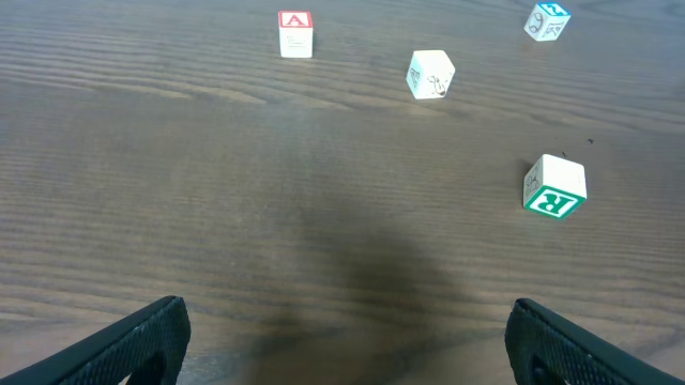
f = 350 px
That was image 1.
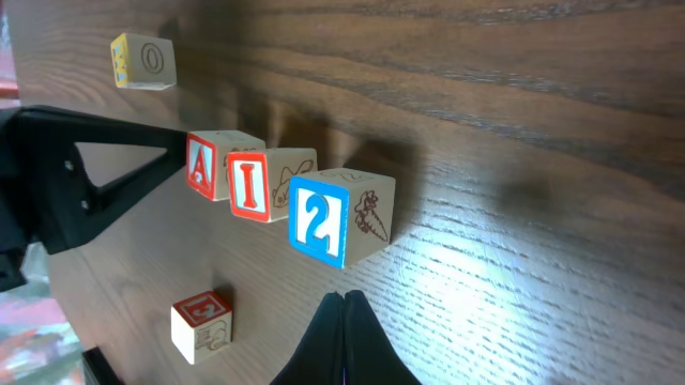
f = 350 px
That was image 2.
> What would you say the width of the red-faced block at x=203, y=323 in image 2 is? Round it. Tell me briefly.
Just about 5cm.
